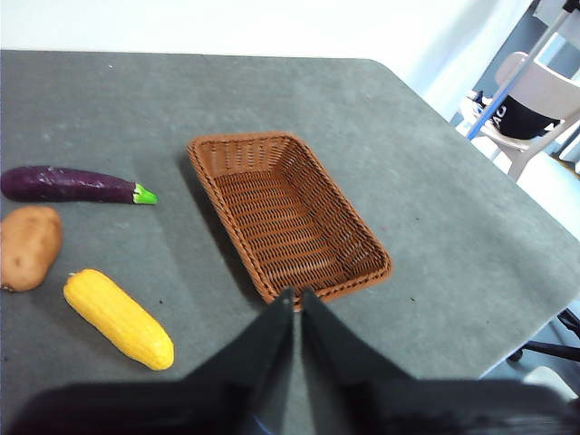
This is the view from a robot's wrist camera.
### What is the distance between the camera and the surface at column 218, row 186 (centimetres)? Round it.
That's 61 cm.

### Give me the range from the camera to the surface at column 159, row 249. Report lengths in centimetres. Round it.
It's roughly 51 cm from the lens.

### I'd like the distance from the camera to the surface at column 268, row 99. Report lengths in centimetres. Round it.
I'd estimate 83 cm.

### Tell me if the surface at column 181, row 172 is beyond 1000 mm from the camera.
nope

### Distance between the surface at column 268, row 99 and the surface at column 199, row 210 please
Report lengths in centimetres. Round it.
Somewhere around 36 cm.

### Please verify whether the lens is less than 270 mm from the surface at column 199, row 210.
nope

